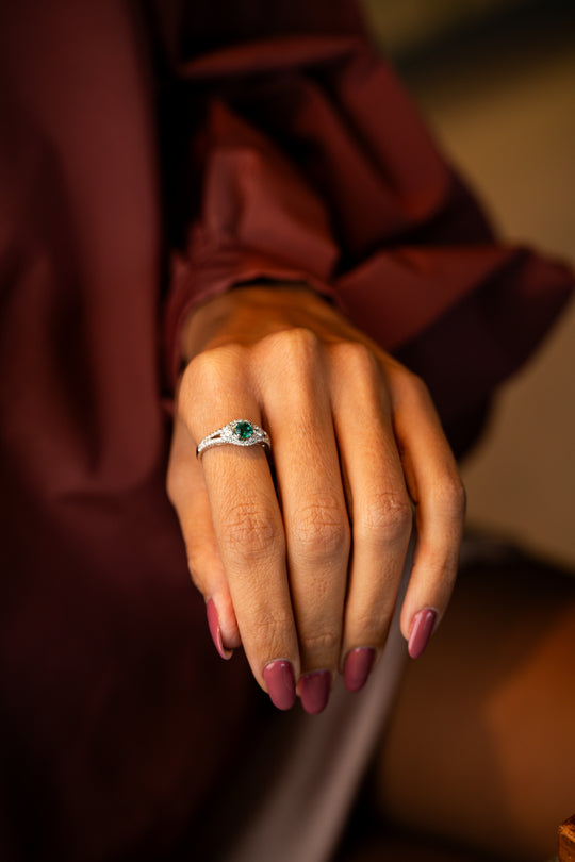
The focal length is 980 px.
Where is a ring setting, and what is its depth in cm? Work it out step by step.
Location: (235, 436)
Endpoints: (198, 443), (266, 432)
Apparent size = √((266 - 198)² + (443 - 432)²) = 69 px
True size ≈ 1.8 cm
Distance from the camera = focal length · true size / apparent size = 980 · 1.8 / 69 = 25.6 cm
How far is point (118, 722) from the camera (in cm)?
35.9
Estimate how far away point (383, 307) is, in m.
0.358
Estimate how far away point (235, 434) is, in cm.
25.4
